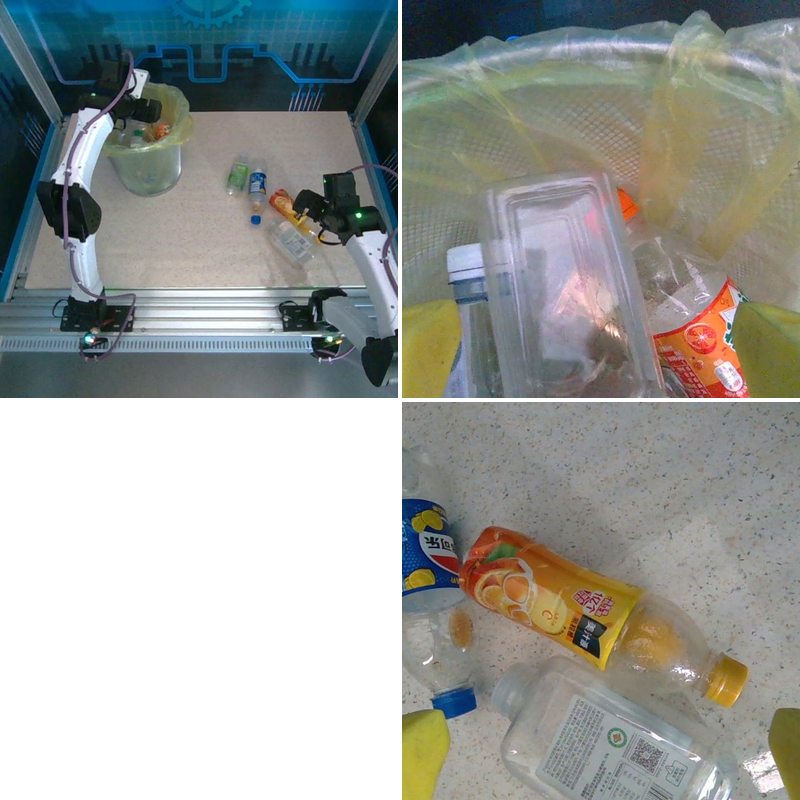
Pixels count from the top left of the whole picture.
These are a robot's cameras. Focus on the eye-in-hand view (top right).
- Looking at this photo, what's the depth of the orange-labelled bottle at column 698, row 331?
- 0.149 m.
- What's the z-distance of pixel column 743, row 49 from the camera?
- 0.100 m.
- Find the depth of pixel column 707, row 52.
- 0.100 m.
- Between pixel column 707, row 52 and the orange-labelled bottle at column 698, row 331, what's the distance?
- 0.117 m.
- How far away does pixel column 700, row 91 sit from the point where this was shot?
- 0.107 m.
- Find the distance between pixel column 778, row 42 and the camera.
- 0.100 m.
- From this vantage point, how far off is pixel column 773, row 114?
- 0.104 m.
